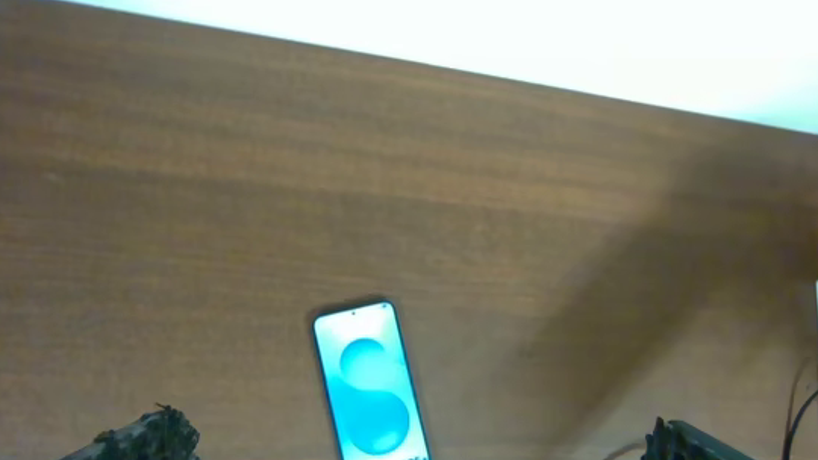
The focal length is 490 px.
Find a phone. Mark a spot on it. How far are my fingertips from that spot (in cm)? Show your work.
Where the fingertips would meet: pixel (425, 443), depth: about 9.5 cm
Phone: pixel (379, 432), depth: about 43.2 cm
Ahead = object depth - fingertip depth = 43.2 - 9.5 = 33.7 cm
Right of the fingertips: about -4.4 cm
Down from the fingertips: about 10.9 cm
Straight-line distance = sqrt(ahead^2 + right^2 + down^2) = sqrt(33.7^2 + (-4.4)^2 + 10.9^2) = 35.7 cm
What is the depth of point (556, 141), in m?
0.54
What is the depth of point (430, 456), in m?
0.45
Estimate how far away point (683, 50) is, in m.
0.48
